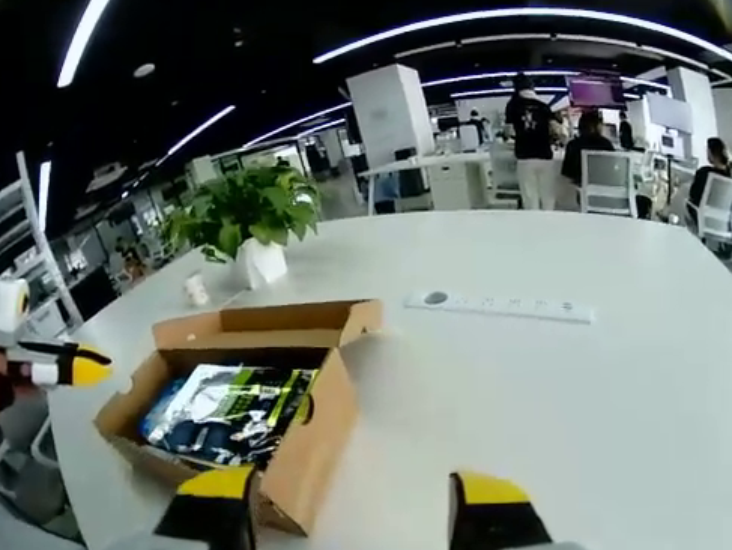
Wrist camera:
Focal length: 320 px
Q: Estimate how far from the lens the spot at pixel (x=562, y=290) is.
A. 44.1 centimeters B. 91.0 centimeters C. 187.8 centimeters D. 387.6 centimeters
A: A.
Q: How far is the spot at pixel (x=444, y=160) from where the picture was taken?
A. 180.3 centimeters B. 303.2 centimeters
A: B.
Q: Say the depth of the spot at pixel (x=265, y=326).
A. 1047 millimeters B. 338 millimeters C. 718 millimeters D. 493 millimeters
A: D.
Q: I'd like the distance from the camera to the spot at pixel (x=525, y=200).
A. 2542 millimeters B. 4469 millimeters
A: A.
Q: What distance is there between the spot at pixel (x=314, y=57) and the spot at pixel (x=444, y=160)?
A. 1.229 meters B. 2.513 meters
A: B.
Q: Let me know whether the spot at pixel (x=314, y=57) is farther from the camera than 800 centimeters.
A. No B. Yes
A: A.
